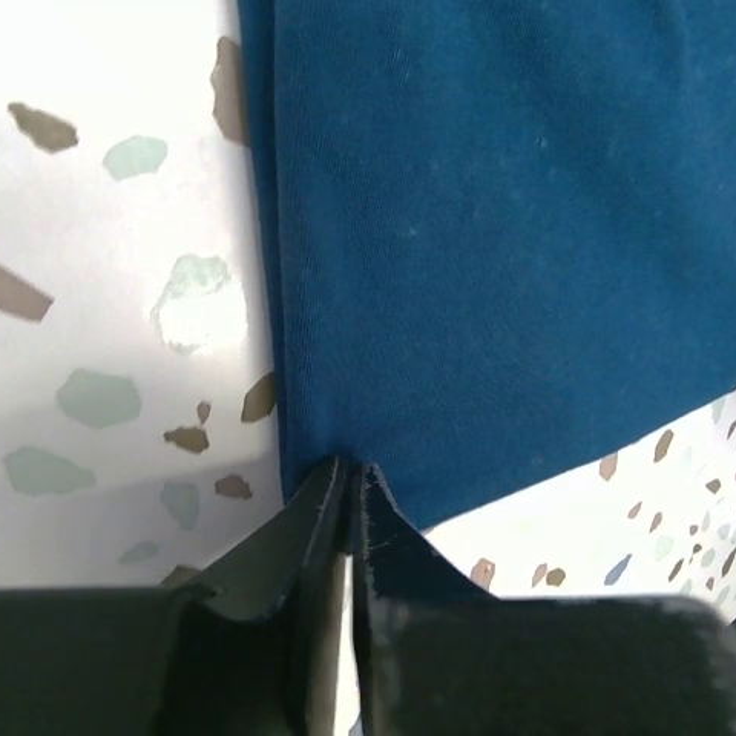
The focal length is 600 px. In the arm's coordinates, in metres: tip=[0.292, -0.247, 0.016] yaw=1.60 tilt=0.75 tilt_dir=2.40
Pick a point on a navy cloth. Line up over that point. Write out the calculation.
Navy cloth: pixel (528, 198)
Where the gripper would land: (339, 464)
Gap right in the picture ≈ 0.056 m
Gap up in the picture ≈ 0.064 m
Picture right, in the arm's axes = (cos(yaw), sin(yaw)) = (cos(1.60), sin(1.60)) = (-0.029, 1.000)
Picture up, in the arm's axes = (-sin(yaw), cos(yaw)) = (-1.000, -0.029)
Move = gap right × picture right + gap up × picture up = 0.056 × (-0.029, 1.000) + 0.064 × (-1.000, -0.029) = (-0.066, 0.054) m
Target = tip + move = (0.292, -0.247) + (-0.066, 0.054) = (0.226, -0.193) m
Distance to move = √((-0.066)² + 0.054²) = 0.085 m
Lined up already (within 0.02 m)? 0.085 ≥ 0.02, so no
